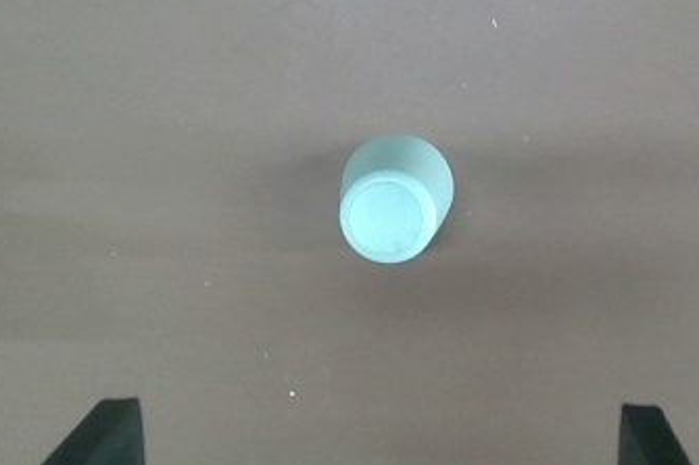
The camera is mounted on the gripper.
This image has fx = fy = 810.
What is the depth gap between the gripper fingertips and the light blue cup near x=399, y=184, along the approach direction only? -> about 29.8 centimetres
